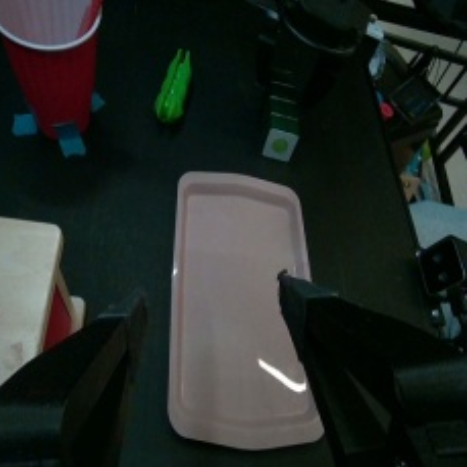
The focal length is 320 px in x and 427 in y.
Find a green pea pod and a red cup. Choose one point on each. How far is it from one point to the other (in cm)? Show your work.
Green pea pod: at (170, 102), depth ≈ 38.8 cm
Red cup: at (54, 66), depth ≈ 29.2 cm
Difference in the image plane ≈ 9.6 cm
Depth difference = 38.8 − 29.2 = 9.6 cm
Distance = √(difference in the image plane² + depth difference²) = √(9.6² + 9.6²) = 13.6 cm
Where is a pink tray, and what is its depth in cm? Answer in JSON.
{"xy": [237, 380], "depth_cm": 30.5}
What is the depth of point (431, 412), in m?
0.071
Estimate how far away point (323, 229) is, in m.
0.397
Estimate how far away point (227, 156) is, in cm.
41.2
